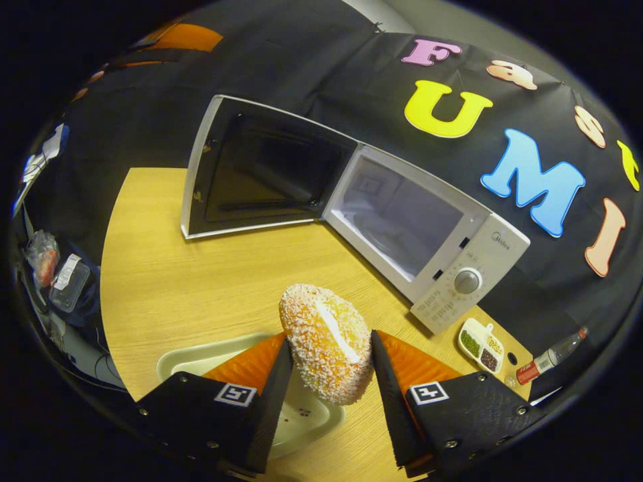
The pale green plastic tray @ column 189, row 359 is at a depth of 15.5 cm.
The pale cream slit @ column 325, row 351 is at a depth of 10.8 cm.
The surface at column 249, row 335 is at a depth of 20.7 cm.
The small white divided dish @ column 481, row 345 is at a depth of 30.0 cm.
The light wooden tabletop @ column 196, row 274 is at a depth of 25.6 cm.
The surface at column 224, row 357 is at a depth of 17.8 cm.
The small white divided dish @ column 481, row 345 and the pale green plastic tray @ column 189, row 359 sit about 50.1 cm from each other.
